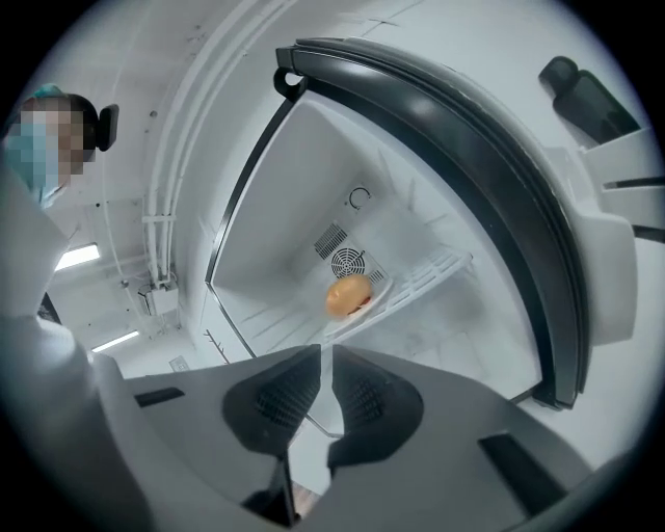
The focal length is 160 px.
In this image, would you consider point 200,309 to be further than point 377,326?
Yes

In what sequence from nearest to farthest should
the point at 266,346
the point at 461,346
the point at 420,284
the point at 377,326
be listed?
the point at 420,284 < the point at 461,346 < the point at 266,346 < the point at 377,326

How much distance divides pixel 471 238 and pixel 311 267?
0.357 meters

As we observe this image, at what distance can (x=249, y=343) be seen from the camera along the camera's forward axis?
27.4 cm

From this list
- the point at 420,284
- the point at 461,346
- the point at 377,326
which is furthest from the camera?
the point at 377,326

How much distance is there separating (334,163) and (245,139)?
4.416ft

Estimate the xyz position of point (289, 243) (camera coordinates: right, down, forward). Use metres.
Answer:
(-0.100, -0.059, 0.381)

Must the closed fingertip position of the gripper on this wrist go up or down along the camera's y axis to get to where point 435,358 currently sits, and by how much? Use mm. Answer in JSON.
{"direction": "down", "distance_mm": 121}

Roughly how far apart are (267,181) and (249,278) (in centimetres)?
25.2

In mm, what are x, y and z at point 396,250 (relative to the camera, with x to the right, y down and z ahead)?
(139, -34, 311)

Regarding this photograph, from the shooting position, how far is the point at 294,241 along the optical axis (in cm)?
39.1

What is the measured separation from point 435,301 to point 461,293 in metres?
0.057

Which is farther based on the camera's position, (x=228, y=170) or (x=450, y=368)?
(x=228, y=170)

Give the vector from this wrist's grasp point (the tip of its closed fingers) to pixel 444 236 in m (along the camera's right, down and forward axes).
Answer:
(0.152, -0.092, 0.065)

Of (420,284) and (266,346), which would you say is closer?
(420,284)

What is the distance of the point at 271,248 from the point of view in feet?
1.131

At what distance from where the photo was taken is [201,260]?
169.7 cm

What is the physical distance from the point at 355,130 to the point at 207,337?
116.12 inches

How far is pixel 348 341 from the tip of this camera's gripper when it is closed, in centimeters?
34.7

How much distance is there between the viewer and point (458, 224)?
105 mm

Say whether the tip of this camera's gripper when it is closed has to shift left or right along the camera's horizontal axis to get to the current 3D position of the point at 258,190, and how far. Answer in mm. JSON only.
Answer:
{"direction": "left", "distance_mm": 92}

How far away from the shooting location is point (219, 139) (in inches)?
43.08

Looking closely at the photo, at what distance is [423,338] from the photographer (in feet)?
1.022

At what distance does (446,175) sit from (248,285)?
401 mm

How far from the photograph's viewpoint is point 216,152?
1149mm

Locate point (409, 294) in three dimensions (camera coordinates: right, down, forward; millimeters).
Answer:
(90, 30, 163)

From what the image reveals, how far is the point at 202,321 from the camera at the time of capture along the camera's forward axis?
2289mm
